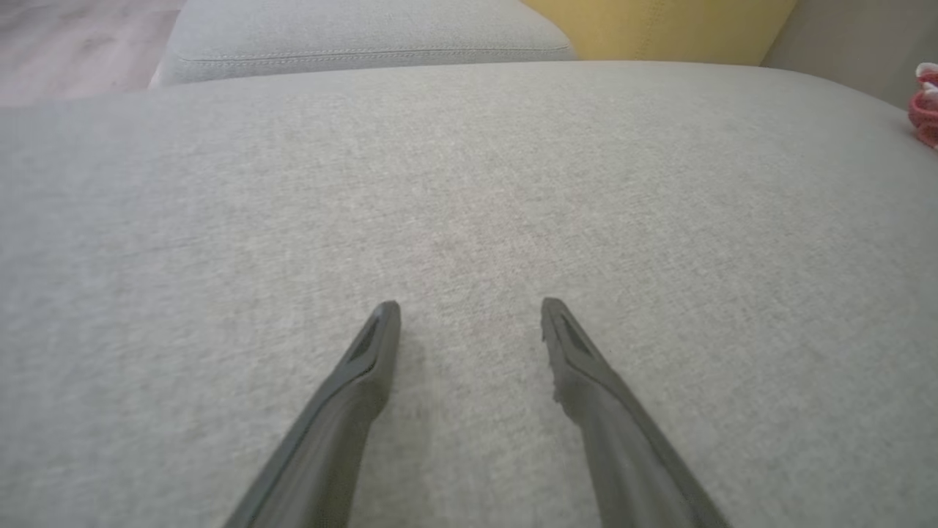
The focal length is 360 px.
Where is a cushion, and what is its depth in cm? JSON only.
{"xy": [239, 37], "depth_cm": 37.4}
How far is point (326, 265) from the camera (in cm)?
12.0
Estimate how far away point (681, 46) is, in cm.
49.6
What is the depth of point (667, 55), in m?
0.502
